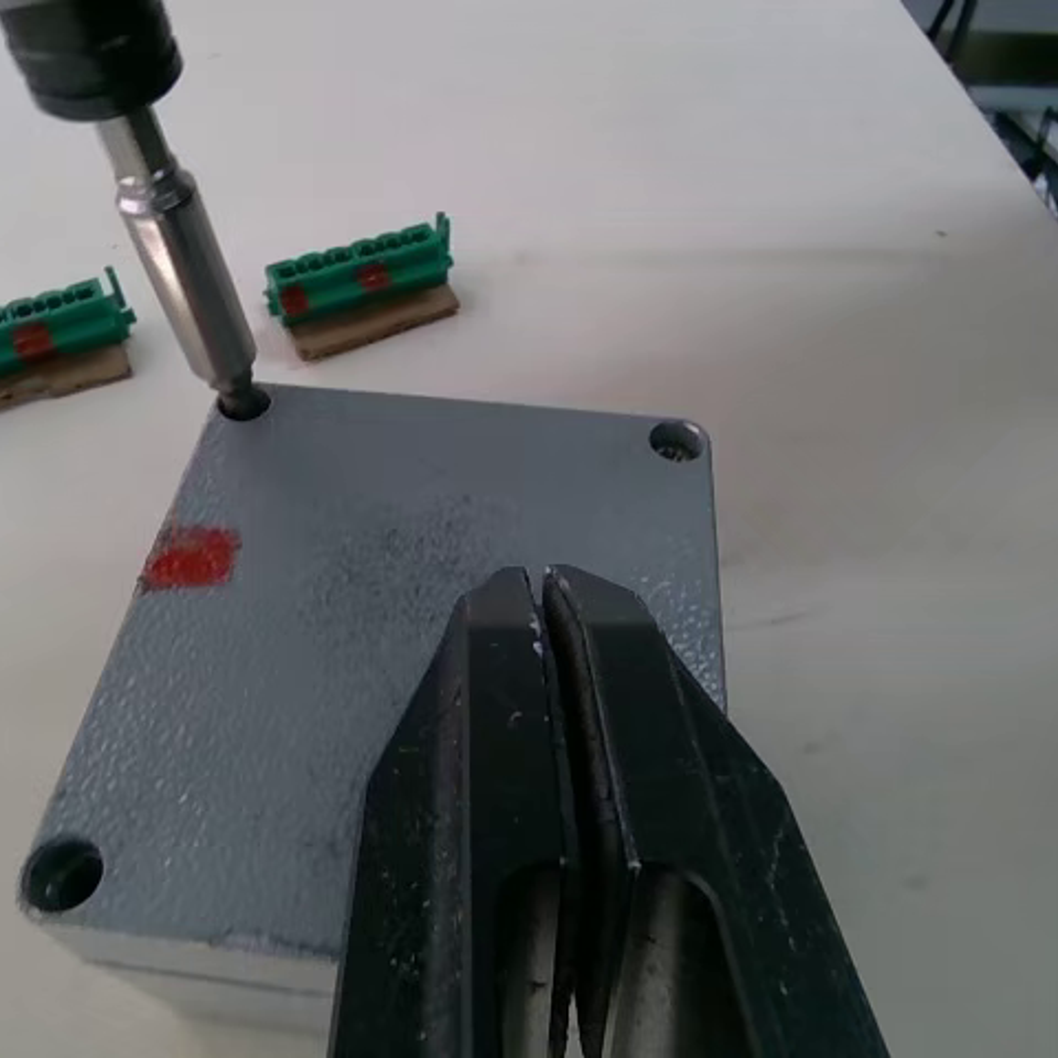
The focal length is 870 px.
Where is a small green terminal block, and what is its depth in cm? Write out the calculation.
Location: (397, 263)
Endpoints: (268, 300), (448, 246)
Span in the image = √((448 − 268)² + (300 − 246)²) = 188 px
Real span ≈ 4.5 cm
Depth = focal length × real span / span in the image = 870 × 4.5 / 188 = 20.8 cm
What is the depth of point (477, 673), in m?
0.080
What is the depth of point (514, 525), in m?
0.110
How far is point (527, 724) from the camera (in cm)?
7.2
